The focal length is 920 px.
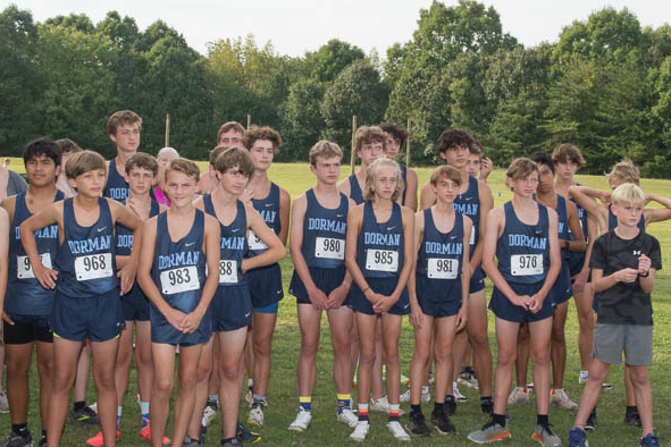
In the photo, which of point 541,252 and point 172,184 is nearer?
point 172,184

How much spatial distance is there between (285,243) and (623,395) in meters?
3.50

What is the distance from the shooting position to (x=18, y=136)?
221 feet

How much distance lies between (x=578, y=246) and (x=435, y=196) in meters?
1.63

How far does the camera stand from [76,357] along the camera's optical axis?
5.50 m

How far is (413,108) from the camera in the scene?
75.5 m

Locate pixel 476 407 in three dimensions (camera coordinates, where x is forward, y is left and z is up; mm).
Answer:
(7749, -1169, -1538)

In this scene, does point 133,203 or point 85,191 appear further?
point 133,203

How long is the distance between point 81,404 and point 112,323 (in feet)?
6.02

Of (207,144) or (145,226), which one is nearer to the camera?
(145,226)

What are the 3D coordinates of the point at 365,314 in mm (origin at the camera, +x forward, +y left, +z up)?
(6715, -210, -664)

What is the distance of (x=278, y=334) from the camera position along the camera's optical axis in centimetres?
1117

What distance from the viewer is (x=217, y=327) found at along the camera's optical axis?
5986 mm

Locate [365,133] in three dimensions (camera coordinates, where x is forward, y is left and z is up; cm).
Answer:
(746, -24, 73)

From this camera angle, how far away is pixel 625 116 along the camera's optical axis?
62.0 m

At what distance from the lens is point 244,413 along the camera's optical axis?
7239 mm

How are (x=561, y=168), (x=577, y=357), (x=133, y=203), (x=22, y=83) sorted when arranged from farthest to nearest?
(x=22, y=83)
(x=577, y=357)
(x=561, y=168)
(x=133, y=203)

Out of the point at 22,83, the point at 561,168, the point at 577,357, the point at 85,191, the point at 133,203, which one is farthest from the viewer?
the point at 22,83

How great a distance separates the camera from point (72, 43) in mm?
78402

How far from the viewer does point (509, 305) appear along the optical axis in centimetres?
676

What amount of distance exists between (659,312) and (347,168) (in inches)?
1565

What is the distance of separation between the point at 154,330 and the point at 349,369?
1.92 metres

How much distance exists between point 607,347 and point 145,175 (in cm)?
337
